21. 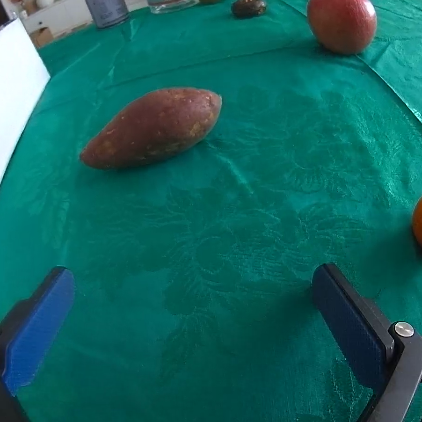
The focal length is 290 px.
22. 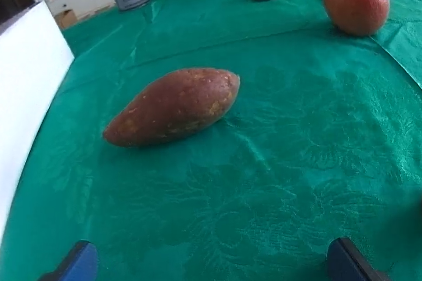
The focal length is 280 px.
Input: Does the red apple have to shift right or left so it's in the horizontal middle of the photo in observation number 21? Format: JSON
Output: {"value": "left"}
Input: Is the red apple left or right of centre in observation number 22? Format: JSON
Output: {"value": "right"}
